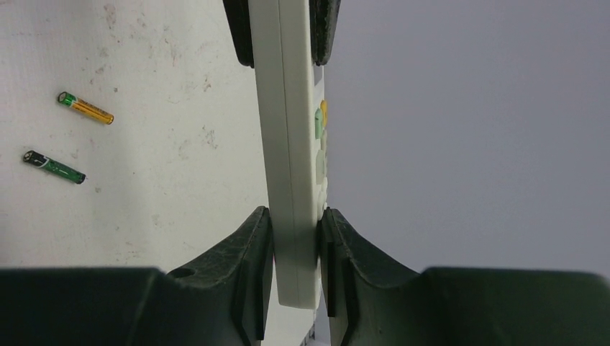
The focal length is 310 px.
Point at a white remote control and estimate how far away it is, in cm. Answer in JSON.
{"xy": [288, 75], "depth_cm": 10.2}
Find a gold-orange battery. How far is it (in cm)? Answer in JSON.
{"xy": [68, 100], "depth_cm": 24.7}
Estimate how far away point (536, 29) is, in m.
0.55
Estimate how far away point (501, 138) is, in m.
0.60
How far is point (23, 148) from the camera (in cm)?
22.9
